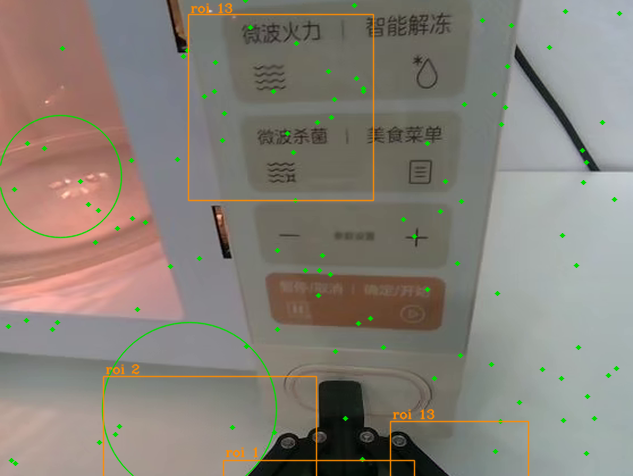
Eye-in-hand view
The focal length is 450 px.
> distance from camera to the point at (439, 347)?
I'd estimate 158 mm.
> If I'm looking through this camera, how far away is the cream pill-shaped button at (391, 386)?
The depth is 172 mm.
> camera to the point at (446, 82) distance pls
109 mm, roughly.
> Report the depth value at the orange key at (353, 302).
I'd say 152 mm.
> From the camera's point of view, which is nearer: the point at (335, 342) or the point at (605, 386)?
The point at (335, 342), by the look of it.
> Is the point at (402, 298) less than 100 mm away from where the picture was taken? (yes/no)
No.
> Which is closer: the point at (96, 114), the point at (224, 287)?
The point at (224, 287), it seems.
